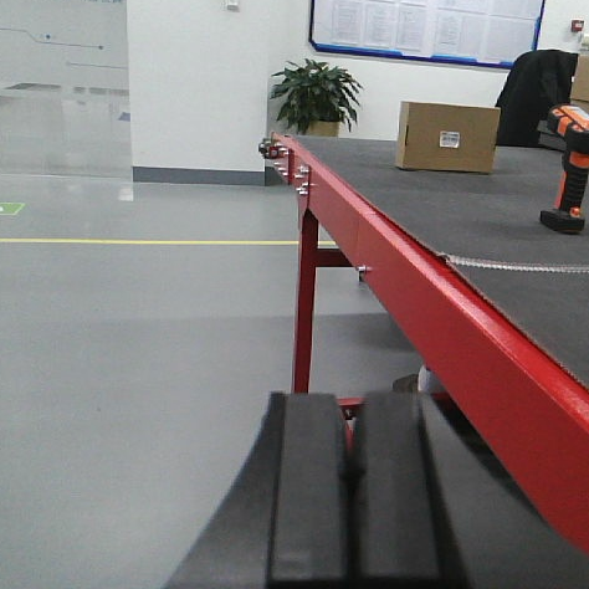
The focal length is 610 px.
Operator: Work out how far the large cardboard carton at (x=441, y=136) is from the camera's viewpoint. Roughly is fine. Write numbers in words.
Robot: one hundred nine centimetres
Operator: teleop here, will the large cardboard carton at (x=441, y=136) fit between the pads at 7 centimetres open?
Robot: no
